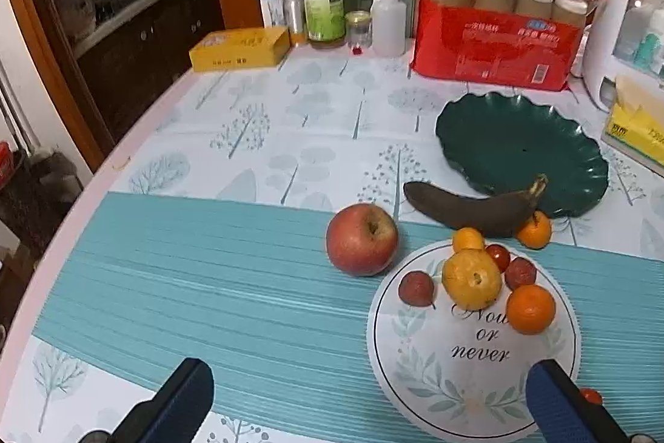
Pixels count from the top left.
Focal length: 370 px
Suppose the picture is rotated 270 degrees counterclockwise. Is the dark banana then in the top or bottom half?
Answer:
bottom
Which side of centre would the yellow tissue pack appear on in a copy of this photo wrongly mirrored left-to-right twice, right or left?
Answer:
right
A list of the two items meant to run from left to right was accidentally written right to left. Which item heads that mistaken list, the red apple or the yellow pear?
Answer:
the yellow pear
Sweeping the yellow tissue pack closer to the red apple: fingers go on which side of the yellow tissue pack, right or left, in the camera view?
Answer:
right
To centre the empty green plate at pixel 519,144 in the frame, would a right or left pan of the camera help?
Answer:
right
